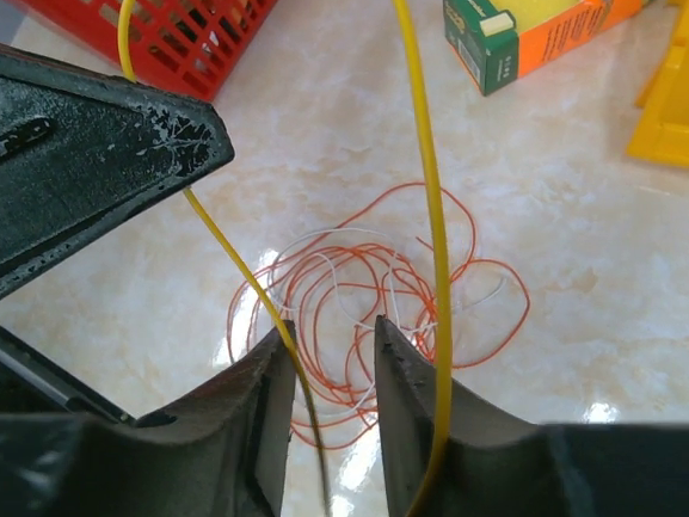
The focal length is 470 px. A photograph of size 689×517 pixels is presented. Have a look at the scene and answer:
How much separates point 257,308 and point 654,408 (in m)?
0.317

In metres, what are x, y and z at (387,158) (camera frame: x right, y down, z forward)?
(0.038, -0.088, 0.411)

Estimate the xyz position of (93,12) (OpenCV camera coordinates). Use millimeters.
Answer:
(-164, -161, 307)

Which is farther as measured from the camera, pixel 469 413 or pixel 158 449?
pixel 469 413

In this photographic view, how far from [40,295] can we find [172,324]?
162 millimetres

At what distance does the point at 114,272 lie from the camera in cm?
46.1

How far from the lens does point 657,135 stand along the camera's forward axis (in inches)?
12.55

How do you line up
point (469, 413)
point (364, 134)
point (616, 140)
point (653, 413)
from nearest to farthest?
point (469, 413), point (653, 413), point (616, 140), point (364, 134)

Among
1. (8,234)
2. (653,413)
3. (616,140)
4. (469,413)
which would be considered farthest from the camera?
(616,140)

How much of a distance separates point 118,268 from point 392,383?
43.6 centimetres

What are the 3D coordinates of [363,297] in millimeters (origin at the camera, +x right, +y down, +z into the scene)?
(16, 33, 394)

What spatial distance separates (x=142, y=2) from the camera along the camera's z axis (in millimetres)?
335

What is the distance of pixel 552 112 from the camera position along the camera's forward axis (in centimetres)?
38.2

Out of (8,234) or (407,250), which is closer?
(8,234)

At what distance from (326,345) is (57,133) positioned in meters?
0.318

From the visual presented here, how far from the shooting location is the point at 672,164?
12.94 inches

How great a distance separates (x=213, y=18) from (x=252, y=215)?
0.171m

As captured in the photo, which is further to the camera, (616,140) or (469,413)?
(616,140)

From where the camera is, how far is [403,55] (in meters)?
0.426

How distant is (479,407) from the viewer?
80 mm

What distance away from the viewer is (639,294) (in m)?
0.341

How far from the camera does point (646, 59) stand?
1.218ft

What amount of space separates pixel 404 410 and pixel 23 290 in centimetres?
53.5
